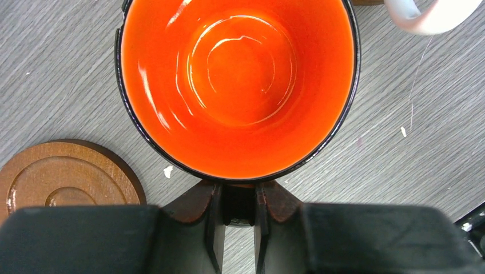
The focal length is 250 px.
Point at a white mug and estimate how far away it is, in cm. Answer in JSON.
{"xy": [446, 12], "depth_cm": 9.7}
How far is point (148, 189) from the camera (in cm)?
19.3
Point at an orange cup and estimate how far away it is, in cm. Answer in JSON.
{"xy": [238, 68], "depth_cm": 13.8}
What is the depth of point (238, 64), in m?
0.138
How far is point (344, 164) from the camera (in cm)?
19.5
